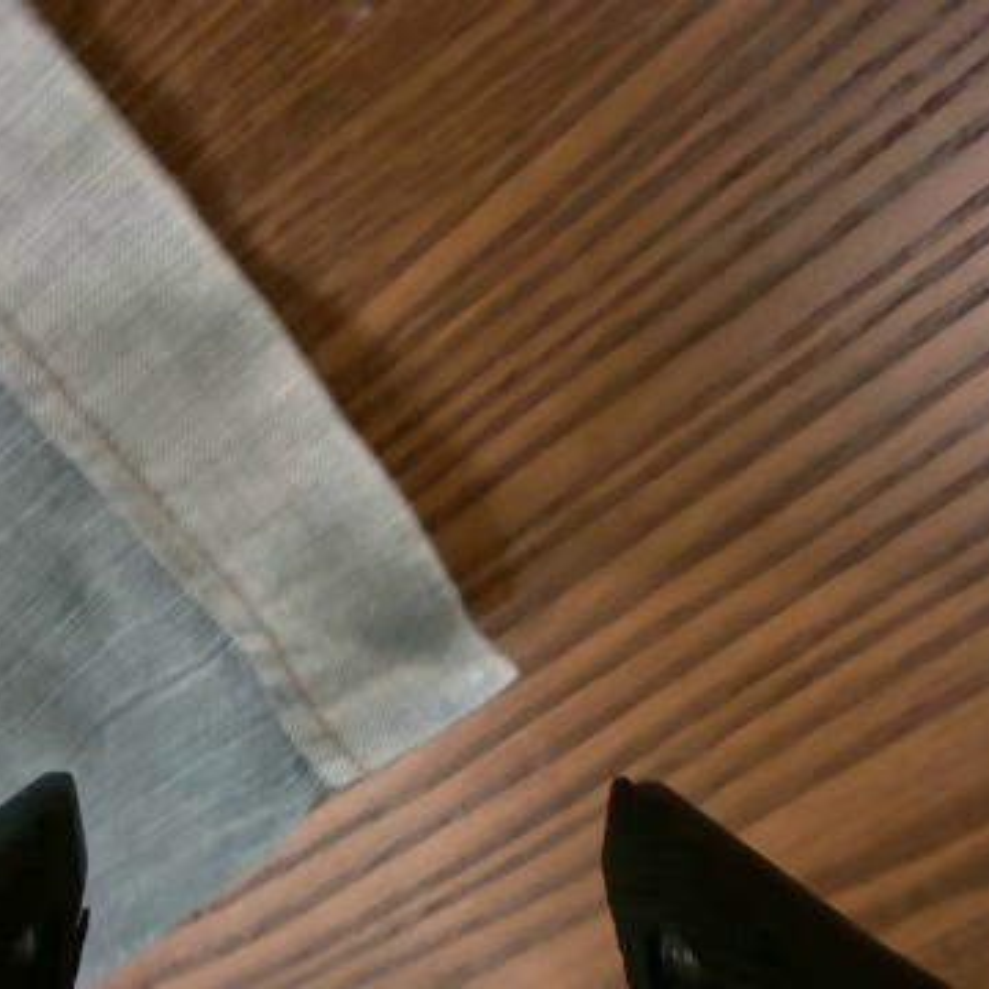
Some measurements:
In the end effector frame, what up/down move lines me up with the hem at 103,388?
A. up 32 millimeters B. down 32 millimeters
A.
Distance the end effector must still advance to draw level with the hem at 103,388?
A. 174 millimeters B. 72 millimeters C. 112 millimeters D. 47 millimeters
D.
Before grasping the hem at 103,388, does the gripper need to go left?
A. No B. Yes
B.
